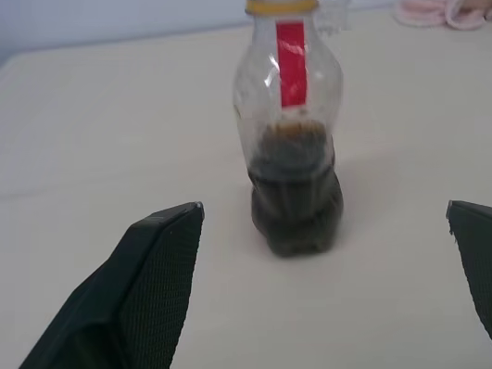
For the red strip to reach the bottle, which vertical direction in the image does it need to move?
down

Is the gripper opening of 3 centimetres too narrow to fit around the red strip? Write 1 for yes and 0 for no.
0

